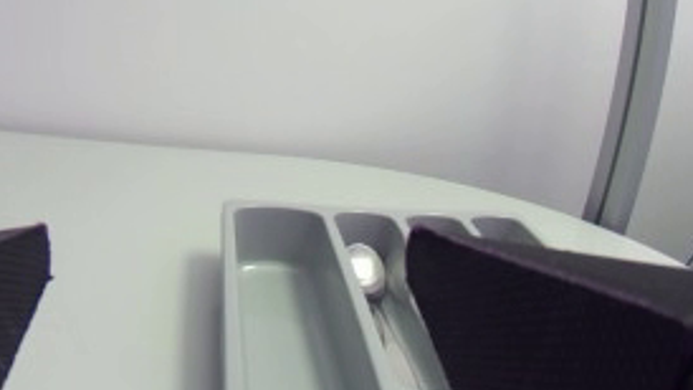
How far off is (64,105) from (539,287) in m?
0.796

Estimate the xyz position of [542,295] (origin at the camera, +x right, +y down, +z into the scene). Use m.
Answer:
(0.026, 0.013, 0.071)

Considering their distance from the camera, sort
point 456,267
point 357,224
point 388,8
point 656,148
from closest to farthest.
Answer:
point 456,267, point 357,224, point 388,8, point 656,148

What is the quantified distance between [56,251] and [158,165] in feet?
0.835

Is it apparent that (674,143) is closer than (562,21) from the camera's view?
No

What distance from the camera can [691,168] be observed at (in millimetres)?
1042

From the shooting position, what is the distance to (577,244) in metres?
0.644

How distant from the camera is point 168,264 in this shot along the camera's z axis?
48.0 centimetres

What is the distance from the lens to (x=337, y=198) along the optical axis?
68.7cm

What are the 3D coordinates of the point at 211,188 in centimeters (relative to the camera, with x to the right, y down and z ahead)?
(-15.6, -0.6, 65.6)

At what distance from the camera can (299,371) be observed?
377 millimetres

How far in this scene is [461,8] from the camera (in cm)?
82.3

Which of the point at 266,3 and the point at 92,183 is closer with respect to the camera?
the point at 92,183

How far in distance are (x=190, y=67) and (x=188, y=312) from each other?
1.454 feet

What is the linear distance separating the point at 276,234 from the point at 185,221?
123mm

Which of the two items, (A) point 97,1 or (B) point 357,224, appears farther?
(A) point 97,1

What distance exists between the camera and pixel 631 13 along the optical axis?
0.657 metres

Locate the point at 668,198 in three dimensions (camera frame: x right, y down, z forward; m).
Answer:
(0.663, 0.036, 1.049)

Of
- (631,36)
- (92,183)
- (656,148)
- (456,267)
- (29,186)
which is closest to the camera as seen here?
(456,267)

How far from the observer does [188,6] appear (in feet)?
2.389

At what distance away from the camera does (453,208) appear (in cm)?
71.1

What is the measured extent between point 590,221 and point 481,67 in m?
0.292

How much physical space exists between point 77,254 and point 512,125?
69.9 centimetres
